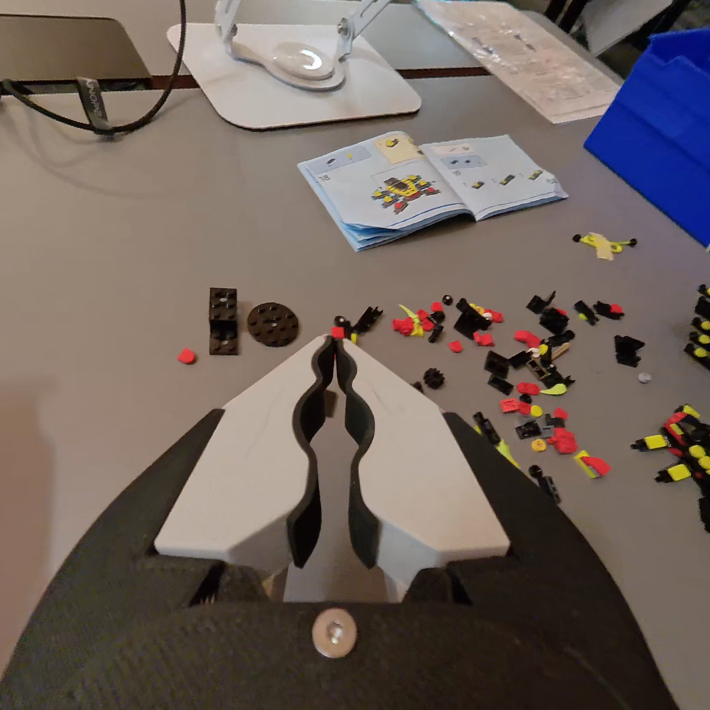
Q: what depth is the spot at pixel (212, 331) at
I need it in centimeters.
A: 22.0cm
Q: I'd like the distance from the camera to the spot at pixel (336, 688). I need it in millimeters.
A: 42mm
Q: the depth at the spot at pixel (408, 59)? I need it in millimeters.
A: 480mm
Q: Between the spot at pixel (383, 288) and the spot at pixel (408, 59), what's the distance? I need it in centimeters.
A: 37.1cm
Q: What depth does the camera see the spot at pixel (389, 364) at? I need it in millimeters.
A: 245mm
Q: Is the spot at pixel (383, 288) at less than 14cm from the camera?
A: no
